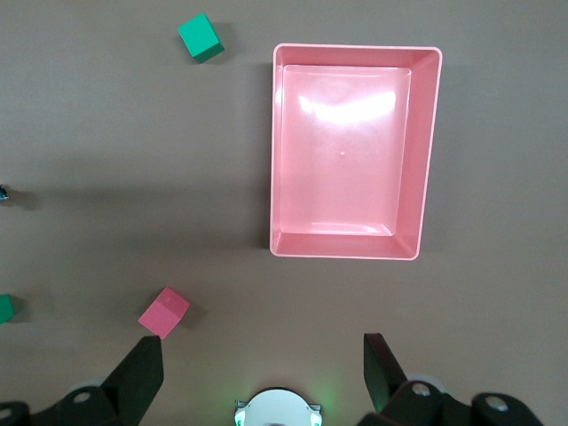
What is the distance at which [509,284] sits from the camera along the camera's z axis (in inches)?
26.28

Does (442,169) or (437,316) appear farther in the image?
(437,316)

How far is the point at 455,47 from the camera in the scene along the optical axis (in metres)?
0.568

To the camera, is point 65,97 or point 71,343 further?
point 71,343

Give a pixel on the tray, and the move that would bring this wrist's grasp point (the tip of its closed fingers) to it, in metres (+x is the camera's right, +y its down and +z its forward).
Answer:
[344, 252], offset (0.110, 0.004, 0.415)

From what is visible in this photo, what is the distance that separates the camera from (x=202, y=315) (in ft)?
2.315

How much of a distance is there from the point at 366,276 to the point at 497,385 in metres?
0.384

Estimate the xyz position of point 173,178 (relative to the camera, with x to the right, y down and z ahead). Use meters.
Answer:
(-0.209, -0.066, 0.637)

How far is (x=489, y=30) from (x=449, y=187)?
265 mm

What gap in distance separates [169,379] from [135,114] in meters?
0.558

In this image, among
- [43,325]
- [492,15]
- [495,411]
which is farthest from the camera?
[43,325]

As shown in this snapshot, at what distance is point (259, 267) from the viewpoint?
67.5cm

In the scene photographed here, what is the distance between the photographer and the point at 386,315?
69.2 centimetres

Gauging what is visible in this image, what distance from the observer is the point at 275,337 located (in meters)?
0.713

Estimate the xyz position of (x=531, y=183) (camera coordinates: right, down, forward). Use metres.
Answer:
(0.445, -0.057, 0.618)

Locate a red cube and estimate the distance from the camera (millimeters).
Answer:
(162, 312), 641 millimeters

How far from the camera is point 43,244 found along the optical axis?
2.223 ft

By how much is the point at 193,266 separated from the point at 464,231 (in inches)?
20.75

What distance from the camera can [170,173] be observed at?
0.635 metres
